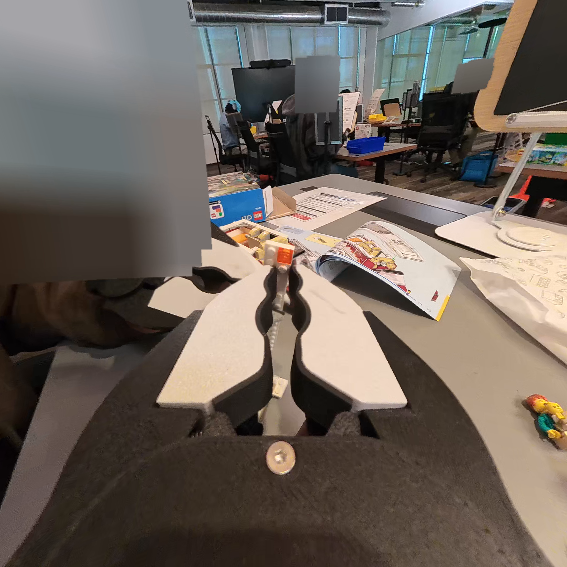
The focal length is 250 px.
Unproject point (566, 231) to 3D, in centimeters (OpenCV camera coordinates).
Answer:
(45.0, -8.3, 39.3)

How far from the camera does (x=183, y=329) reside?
3.41 inches

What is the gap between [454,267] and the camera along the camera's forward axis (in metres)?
0.342

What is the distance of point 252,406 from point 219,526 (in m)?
0.032

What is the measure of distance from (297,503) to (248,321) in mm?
55

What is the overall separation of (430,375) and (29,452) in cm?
30.5

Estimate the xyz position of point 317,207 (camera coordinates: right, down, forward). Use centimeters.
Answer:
(8.5, -18.8, 62.0)

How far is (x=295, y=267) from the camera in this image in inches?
4.85

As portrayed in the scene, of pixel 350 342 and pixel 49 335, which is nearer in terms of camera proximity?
pixel 350 342

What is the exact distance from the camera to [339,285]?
13.64 inches

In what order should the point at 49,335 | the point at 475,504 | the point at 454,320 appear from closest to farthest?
the point at 475,504 < the point at 454,320 < the point at 49,335

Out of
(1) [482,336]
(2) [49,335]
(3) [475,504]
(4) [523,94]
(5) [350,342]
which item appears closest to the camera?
(3) [475,504]

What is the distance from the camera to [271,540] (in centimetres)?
4.0

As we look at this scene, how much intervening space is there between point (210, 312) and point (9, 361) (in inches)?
11.80

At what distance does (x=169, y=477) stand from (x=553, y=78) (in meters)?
0.581

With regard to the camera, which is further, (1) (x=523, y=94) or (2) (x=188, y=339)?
(1) (x=523, y=94)

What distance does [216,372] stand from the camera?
7.2 centimetres

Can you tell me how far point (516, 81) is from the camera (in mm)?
374

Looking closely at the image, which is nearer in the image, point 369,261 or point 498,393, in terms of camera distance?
point 498,393

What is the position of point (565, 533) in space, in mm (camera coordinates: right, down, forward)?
(155, 137, 135)

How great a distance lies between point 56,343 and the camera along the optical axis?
0.308m

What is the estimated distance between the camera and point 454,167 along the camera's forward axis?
376.0 centimetres

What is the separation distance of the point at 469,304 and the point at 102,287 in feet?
1.183
